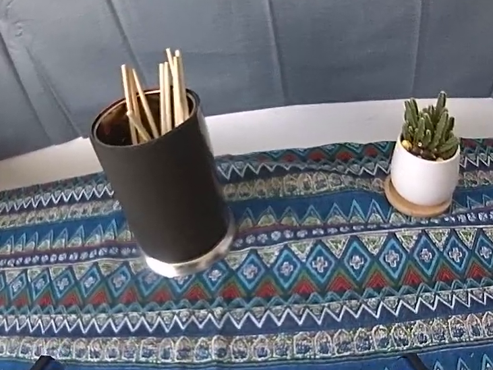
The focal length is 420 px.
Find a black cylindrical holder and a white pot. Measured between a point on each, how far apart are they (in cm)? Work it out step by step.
Black cylindrical holder: pixel (164, 183), depth: about 36.4 cm
White pot: pixel (427, 183), depth: about 39.9 cm
Offset in the image plane: about 26.8 cm
Depth offset = 39.9 - 36.4 = 3.5 cm
Total distance = sqrt(offset in the image plane^2 + depth offset^2) = sqrt(26.8^2 + 3.5^2) = 27.0 cm
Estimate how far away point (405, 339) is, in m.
0.344
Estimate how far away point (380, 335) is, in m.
0.352
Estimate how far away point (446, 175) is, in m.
0.386
